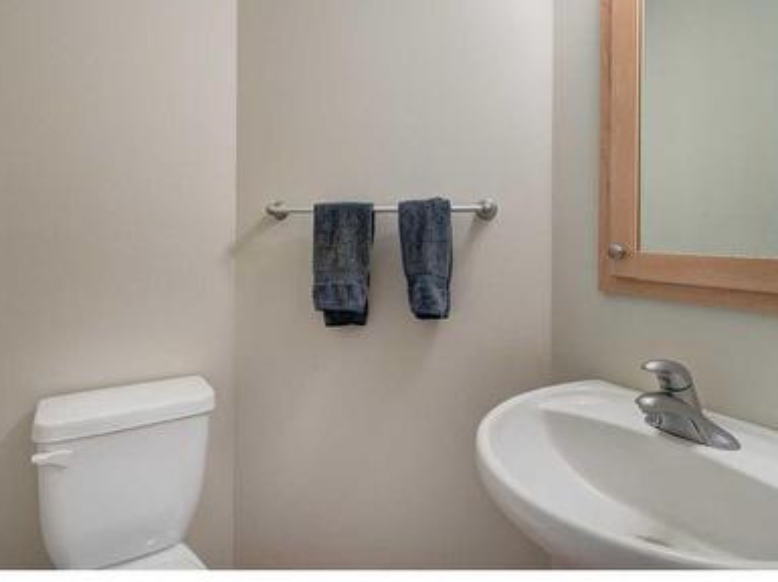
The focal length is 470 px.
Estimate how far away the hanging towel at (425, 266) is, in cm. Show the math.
Edges: (423, 198), (428, 319)
Real span ≈ 29.3 cm
Apparent span = sqrt((428 - 423)^2 + (319 - 198)^2) = 121 px
Distance from the camera = focal length * real span / apparent span = 470 * 29.3 / 121 = 113.8 cm
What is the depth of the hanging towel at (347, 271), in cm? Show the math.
Edges: (343, 201), (343, 326)
Real span ≈ 30.8 cm
Apparent span = 326 - 201 = 125 px
Distance from the camera = focal length * real span / apparent span = 470 * 30.8 / 125 = 115.8 cm
